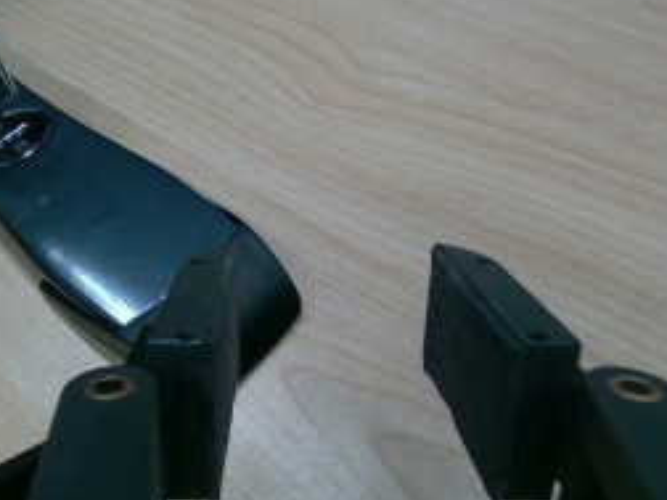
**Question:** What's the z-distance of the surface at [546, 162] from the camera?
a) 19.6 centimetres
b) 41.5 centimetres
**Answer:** a)

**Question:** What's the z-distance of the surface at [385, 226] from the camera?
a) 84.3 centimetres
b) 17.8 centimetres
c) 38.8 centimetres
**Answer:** b)

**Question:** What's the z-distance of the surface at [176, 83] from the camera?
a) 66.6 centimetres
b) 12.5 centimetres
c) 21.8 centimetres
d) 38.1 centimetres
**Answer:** c)

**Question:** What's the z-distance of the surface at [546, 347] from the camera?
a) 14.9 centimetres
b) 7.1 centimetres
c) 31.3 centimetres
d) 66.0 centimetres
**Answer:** b)

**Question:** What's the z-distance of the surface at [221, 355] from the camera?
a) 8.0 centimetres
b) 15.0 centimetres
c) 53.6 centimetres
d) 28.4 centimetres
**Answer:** a)

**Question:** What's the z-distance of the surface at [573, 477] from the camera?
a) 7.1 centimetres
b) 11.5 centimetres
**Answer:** a)

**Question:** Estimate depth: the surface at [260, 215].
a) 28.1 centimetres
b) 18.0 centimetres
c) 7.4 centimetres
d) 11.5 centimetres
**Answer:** b)

